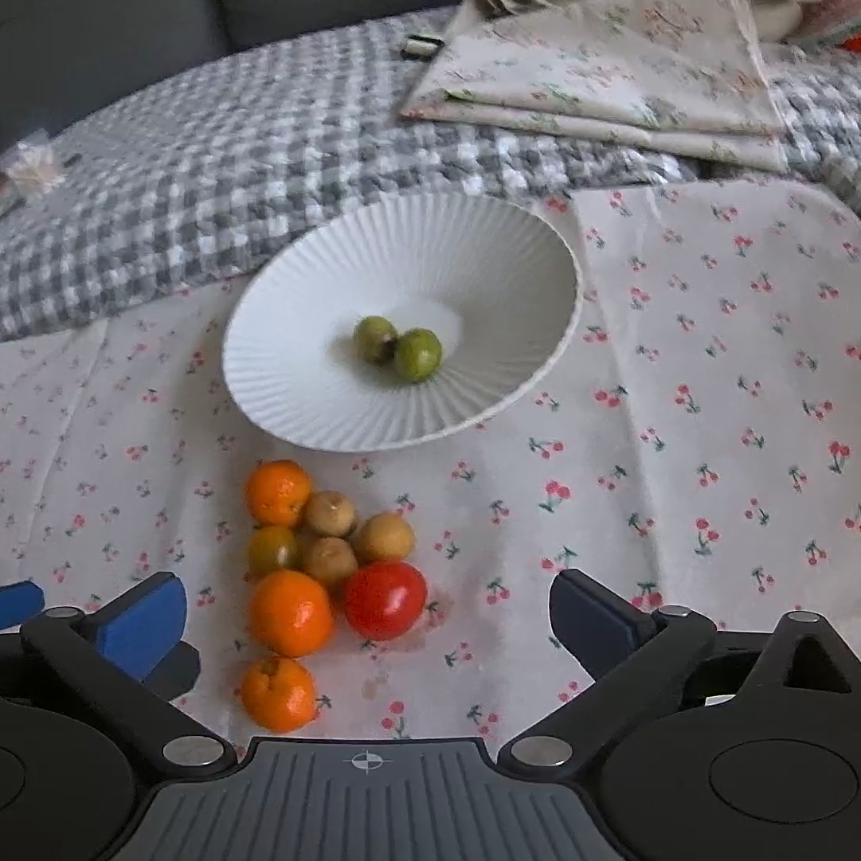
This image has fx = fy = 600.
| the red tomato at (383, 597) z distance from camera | 249 mm. |
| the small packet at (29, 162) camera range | 587 mm. |
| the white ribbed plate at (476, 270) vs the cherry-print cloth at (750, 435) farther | The white ribbed plate. |
